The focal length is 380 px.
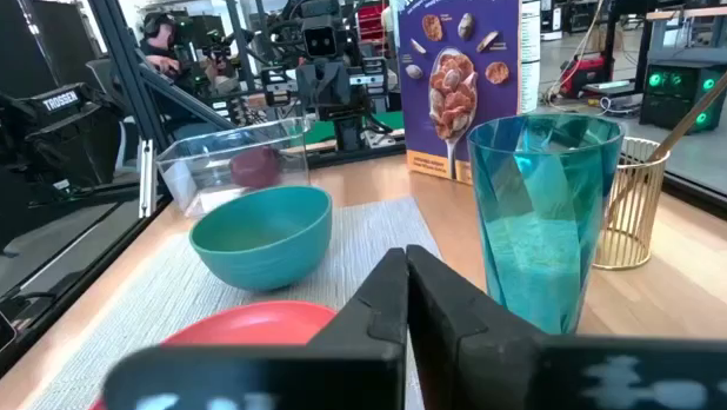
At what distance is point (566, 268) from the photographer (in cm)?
24.2

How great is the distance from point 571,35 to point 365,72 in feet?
16.448

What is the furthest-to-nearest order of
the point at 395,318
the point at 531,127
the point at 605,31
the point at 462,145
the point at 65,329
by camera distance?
the point at 605,31, the point at 462,145, the point at 65,329, the point at 531,127, the point at 395,318

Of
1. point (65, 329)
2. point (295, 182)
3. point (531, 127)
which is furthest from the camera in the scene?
point (295, 182)

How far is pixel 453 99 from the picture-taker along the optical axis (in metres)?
0.551

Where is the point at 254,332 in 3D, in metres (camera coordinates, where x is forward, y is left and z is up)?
(0.317, 0.091, -0.107)

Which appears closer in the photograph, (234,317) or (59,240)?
(234,317)

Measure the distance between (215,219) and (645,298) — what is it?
421 millimetres

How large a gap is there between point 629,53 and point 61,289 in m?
5.097

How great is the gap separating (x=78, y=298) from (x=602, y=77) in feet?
17.034

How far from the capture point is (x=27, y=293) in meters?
0.425

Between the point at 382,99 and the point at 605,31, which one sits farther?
the point at 605,31

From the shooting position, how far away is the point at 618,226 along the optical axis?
342 millimetres

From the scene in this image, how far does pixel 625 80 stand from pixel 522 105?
4.611m

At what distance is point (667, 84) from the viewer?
10.187 feet

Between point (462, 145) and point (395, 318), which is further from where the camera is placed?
point (462, 145)

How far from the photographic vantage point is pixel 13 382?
335 millimetres

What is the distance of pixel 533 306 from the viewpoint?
26.4cm

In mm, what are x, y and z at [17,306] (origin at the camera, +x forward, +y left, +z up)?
(406, 375, -110)

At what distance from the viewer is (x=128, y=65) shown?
65.4cm

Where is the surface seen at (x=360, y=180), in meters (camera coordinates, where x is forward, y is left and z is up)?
(0.653, 0.005, 0.041)

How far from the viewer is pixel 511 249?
9.82 inches

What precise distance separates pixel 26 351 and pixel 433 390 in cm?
47.6
